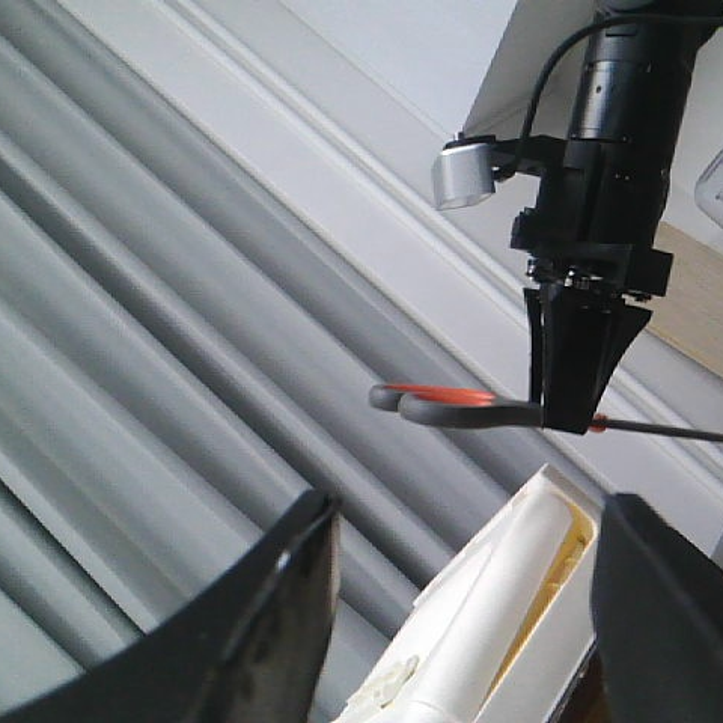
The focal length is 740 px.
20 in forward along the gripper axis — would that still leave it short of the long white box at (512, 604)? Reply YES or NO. NO
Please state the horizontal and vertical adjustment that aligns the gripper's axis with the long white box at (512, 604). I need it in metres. It's 0.026 m to the right and 0.190 m down in the gripper's frame.
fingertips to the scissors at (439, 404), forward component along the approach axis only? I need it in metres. Roughly 0.172 m ahead of the tips.
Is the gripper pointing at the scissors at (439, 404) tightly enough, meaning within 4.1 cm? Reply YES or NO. NO
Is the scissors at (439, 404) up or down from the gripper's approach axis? In gripper coordinates, the vertical direction toward the scissors at (439, 404) is down.
